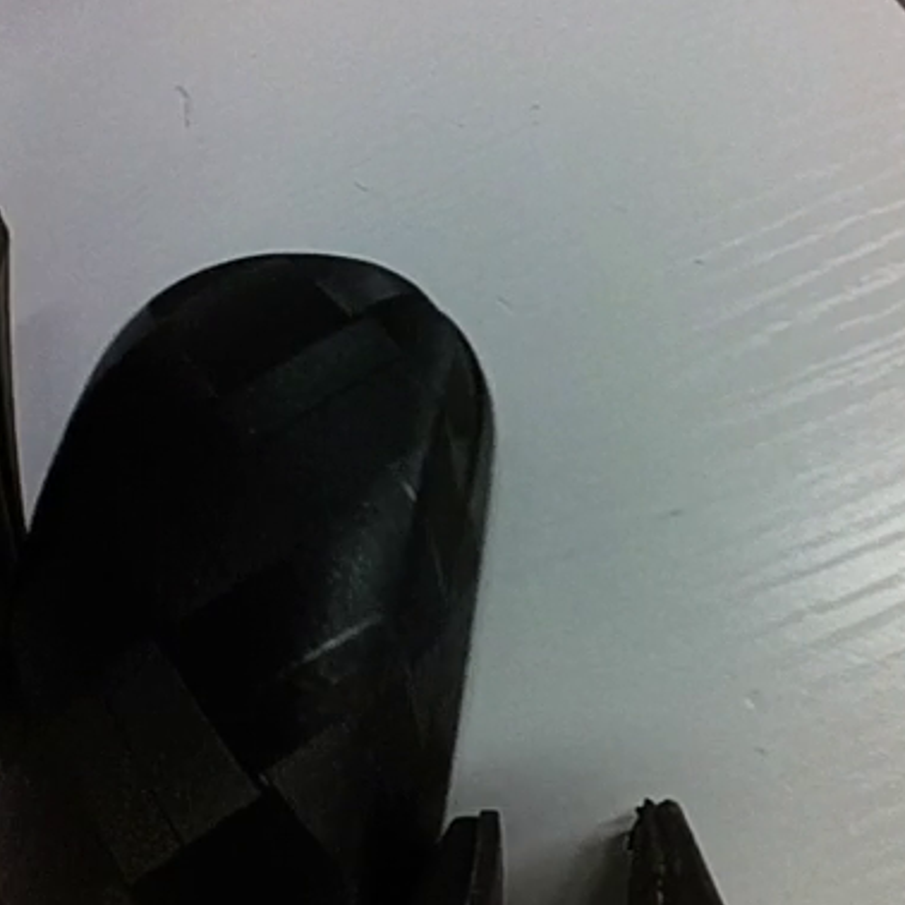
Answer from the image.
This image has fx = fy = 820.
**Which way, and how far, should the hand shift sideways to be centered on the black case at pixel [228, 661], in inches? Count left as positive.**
+1.3

